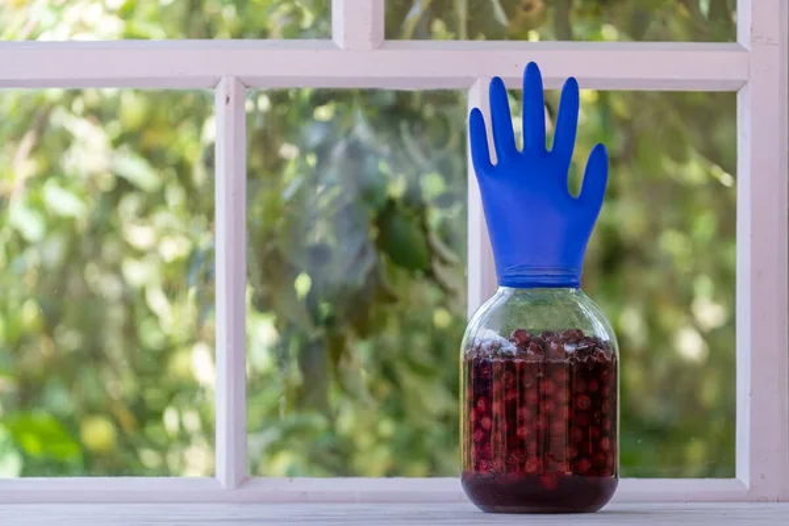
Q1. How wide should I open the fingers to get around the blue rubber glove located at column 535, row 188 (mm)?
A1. about 132 millimeters

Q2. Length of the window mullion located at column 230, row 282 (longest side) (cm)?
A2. about 47.4 centimeters

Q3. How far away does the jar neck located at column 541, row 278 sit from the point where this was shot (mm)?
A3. about 1784 millimeters

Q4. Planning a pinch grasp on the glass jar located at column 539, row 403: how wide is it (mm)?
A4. about 161 millimeters

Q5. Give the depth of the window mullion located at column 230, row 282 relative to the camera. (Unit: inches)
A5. about 76.5 inches

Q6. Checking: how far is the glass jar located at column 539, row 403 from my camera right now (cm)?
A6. about 176.3 centimeters

